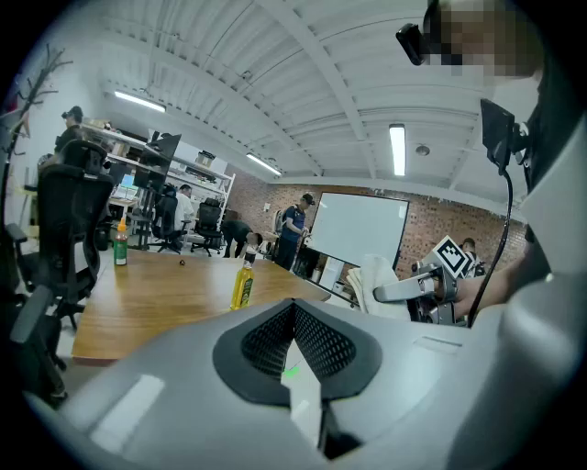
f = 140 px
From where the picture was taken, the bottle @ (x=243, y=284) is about 16 in away.
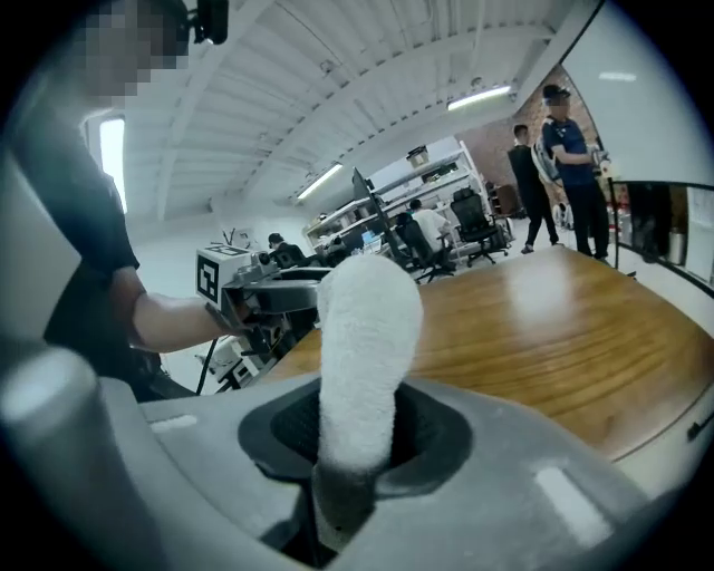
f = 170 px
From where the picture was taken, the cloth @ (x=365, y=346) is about 3 in away.
